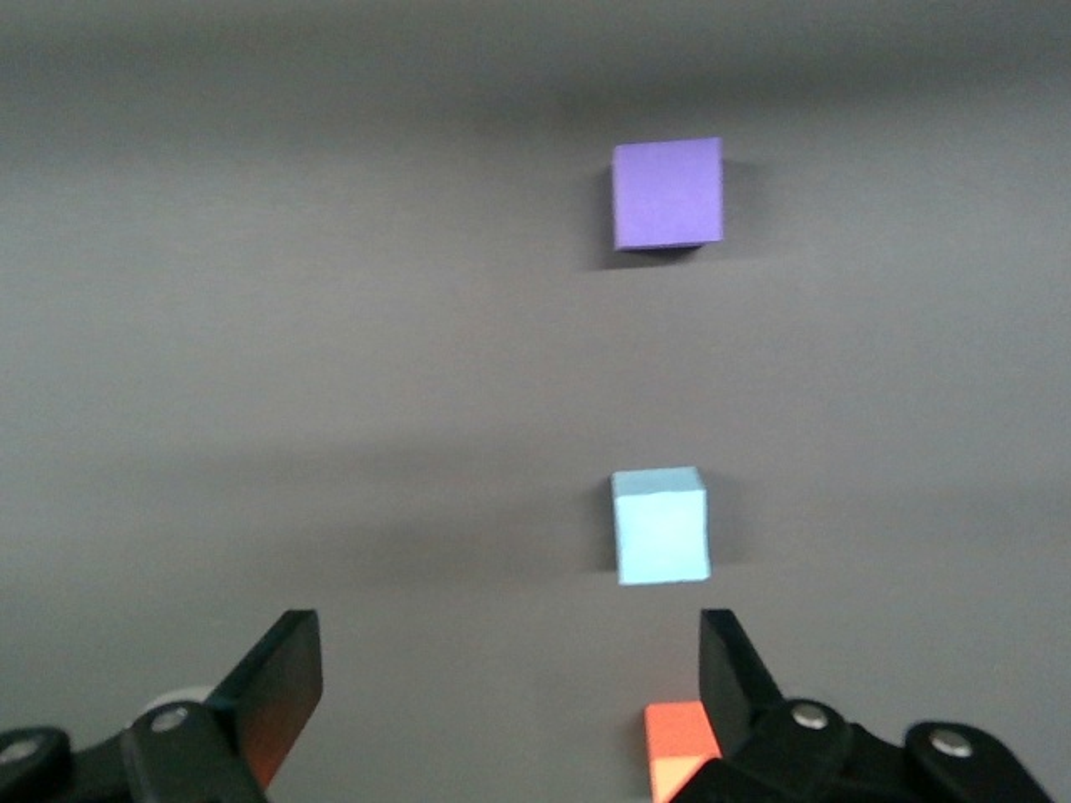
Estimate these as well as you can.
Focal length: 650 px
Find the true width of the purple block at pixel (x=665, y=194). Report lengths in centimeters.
Roughly 6.7 centimeters.
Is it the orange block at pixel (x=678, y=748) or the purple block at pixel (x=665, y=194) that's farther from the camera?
The orange block.
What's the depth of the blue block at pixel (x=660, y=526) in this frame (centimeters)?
Roughly 42.1 centimeters.
